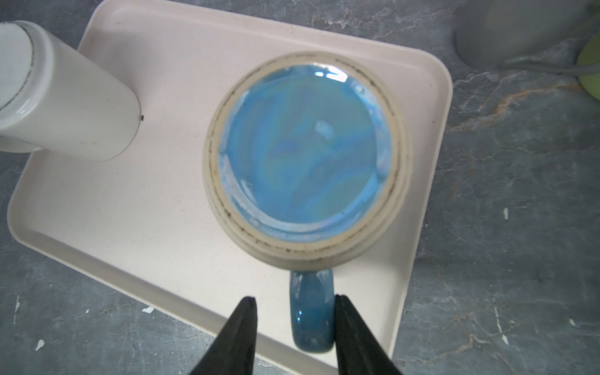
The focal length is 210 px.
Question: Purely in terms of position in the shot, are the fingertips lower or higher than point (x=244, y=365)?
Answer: Higher

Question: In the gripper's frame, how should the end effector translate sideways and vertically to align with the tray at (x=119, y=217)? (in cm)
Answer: 17.1 centimetres left, 3.3 centimetres down

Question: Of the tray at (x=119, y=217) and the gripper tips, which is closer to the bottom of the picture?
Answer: The gripper tips

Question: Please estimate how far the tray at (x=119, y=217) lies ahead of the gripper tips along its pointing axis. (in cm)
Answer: 11.4 centimetres

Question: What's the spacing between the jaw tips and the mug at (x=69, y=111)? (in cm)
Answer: 21.5 centimetres

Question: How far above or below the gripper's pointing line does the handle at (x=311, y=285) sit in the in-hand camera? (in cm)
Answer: 1.7 centimetres up

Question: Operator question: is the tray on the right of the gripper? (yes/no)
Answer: No

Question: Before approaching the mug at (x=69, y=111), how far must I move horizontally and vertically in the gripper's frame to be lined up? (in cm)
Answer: 17.3 centimetres left, 6.3 centimetres up

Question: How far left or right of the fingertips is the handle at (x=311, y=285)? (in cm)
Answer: 0.8 centimetres right

